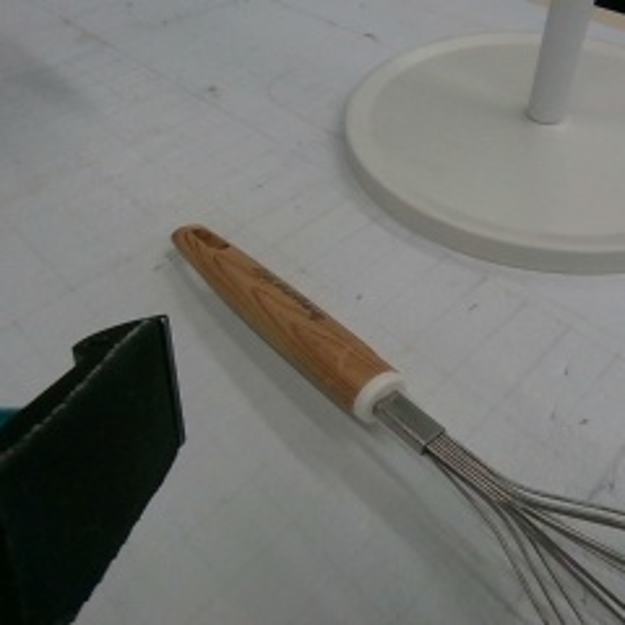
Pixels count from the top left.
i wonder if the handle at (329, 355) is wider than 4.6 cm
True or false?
false
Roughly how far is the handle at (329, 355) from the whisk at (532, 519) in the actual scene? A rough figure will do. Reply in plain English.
approx 8 cm
